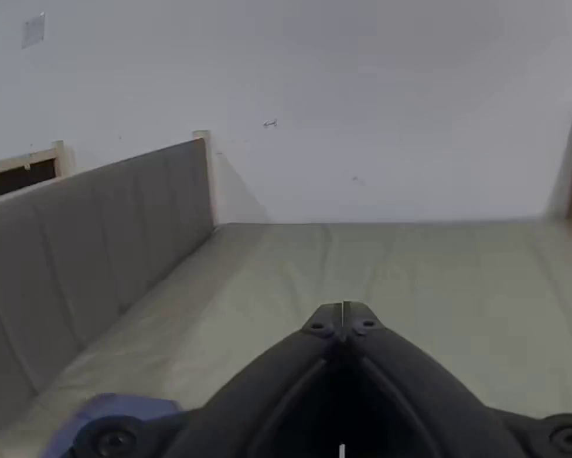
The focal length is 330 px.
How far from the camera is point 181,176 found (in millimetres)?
1077

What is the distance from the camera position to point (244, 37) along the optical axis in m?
1.12

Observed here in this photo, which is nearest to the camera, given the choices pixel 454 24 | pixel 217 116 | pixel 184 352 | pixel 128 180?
pixel 184 352

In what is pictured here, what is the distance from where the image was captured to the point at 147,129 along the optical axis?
1.34 m

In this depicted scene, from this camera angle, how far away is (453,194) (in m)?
1.16

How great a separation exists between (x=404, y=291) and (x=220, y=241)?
717mm

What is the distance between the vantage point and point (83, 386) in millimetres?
554

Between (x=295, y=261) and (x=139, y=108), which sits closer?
(x=295, y=261)

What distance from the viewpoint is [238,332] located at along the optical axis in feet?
2.42

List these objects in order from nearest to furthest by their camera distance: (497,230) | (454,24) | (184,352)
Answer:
(184,352)
(454,24)
(497,230)

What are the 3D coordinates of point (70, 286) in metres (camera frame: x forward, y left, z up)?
(0.615, 0.452, -0.136)

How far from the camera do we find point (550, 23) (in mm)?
821

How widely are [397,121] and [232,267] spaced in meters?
0.77

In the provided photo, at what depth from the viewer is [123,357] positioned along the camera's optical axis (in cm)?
65.4

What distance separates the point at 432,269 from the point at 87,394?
90.5 centimetres

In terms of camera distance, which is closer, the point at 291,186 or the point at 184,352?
the point at 184,352

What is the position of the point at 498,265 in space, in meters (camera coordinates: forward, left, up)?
(0.849, -0.615, -0.132)

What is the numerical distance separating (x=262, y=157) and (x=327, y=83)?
0.38 meters

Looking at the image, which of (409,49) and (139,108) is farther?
(139,108)

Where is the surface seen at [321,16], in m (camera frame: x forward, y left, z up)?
(1.036, -0.109, 0.765)

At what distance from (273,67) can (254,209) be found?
0.56m

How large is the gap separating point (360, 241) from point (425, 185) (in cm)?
33.4

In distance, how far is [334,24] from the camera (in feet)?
3.40
